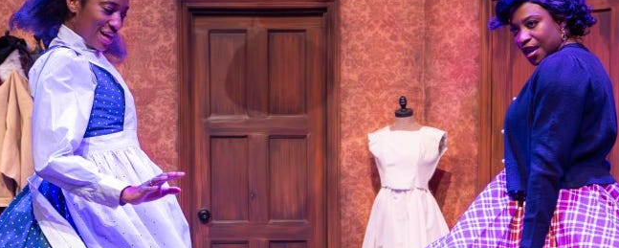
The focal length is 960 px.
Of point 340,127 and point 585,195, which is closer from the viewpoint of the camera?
point 585,195

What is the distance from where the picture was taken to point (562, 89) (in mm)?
2384

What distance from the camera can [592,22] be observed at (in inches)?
105

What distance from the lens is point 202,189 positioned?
5326 mm

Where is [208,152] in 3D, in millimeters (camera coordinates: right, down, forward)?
(-564, 160, 5323)

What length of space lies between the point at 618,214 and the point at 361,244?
300 centimetres

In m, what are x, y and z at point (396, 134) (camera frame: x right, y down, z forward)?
(0.46, 0.06, 5.11)

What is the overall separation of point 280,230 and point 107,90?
3.03m

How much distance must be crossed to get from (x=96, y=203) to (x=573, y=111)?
1.20m

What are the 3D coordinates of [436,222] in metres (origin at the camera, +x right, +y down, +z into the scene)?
(0.67, 0.52, 5.03)

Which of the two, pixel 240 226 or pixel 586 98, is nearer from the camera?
pixel 586 98

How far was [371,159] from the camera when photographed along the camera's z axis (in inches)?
209

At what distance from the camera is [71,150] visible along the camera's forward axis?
88.2 inches

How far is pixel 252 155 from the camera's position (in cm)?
534

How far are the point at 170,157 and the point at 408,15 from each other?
5.02 ft

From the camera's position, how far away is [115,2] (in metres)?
2.46

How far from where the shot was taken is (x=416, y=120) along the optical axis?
5349mm

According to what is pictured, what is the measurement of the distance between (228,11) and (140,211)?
2997mm

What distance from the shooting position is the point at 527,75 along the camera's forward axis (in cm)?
511

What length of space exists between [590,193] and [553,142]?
0.18m

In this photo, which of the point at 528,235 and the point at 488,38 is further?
the point at 488,38
